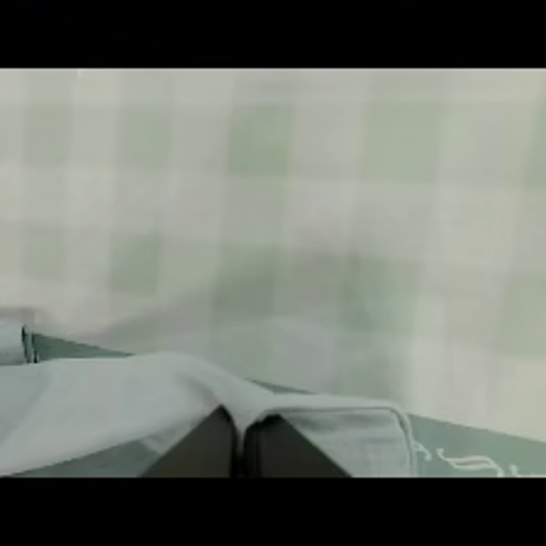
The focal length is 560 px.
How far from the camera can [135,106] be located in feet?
1.132

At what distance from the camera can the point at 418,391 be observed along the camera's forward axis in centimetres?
29.4

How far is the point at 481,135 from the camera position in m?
0.268

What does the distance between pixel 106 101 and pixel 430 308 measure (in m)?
0.234

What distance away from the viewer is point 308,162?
11.96 inches

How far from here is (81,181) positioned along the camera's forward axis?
1.210 feet

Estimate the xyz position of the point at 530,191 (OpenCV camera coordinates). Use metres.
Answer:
(0.137, -0.053, 0.263)

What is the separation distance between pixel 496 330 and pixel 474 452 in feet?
0.210

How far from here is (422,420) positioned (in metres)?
0.295

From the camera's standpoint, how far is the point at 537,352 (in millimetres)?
270

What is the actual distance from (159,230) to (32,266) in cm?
10.8

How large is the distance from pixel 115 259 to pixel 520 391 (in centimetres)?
24.6

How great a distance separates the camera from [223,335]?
0.337 meters

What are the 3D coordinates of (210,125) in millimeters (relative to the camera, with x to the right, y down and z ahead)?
(-15, -104, 325)

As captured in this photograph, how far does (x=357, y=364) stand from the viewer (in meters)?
0.306

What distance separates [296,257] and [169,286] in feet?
0.279

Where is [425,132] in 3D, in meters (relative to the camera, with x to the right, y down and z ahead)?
(0.094, -0.085, 0.278)

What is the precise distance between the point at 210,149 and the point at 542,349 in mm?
205
